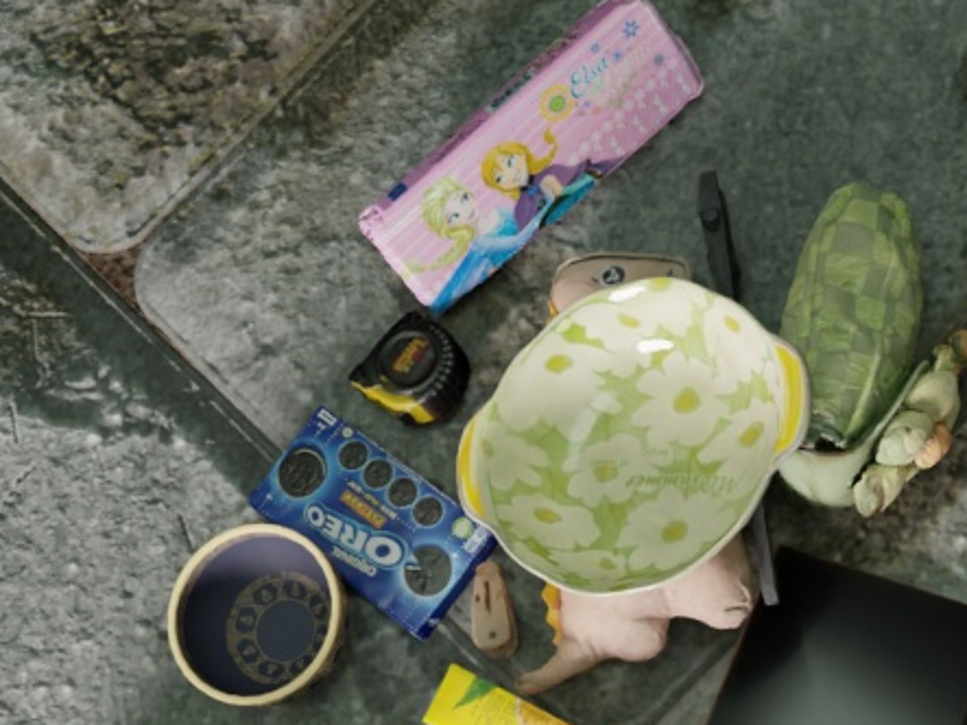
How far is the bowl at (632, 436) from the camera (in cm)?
113.7
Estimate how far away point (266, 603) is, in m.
1.216
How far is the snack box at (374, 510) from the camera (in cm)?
126.4
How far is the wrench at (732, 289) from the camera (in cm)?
120.3
